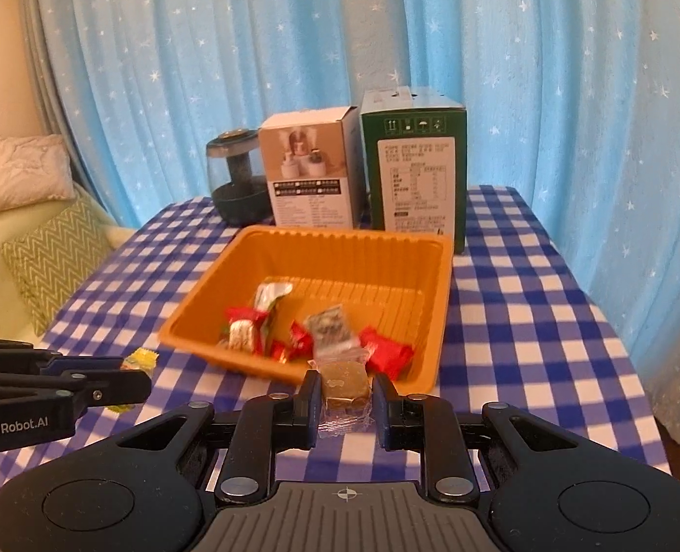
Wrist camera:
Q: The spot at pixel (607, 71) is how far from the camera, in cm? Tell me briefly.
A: Measured from the camera, the spot at pixel (607, 71) is 47.2cm away.
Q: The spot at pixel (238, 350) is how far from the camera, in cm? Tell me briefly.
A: Measured from the camera, the spot at pixel (238, 350) is 35.8cm away.
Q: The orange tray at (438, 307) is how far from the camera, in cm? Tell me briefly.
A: Measured from the camera, the orange tray at (438, 307) is 32.6cm away.
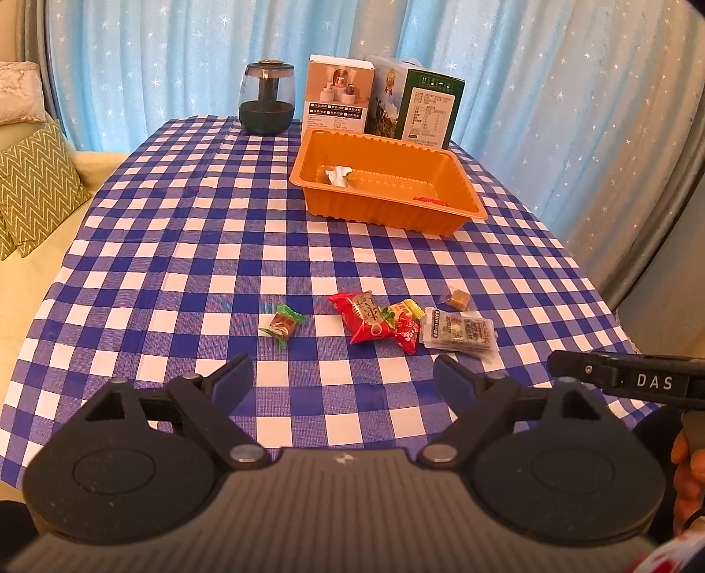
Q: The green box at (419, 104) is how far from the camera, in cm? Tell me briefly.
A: Measured from the camera, the green box at (419, 104) is 55.4cm away.
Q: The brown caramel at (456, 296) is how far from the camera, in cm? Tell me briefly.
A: Measured from the camera, the brown caramel at (456, 296) is 37.1cm away.
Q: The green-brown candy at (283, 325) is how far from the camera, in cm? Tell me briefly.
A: Measured from the camera, the green-brown candy at (283, 325) is 30.3cm away.
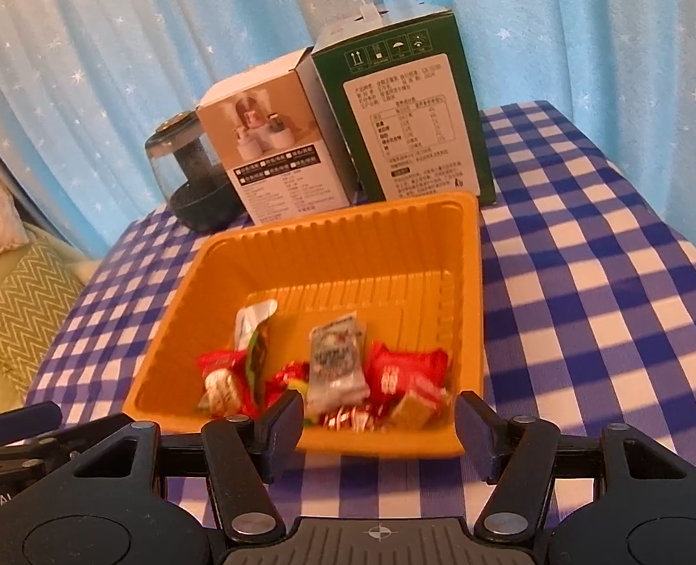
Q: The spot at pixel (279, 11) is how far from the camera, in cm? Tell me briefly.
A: Measured from the camera, the spot at pixel (279, 11) is 67.9cm away.
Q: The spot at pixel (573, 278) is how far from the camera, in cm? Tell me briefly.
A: Measured from the camera, the spot at pixel (573, 278) is 31.8cm away.
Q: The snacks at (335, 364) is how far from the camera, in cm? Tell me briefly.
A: Measured from the camera, the snacks at (335, 364) is 31.0cm away.
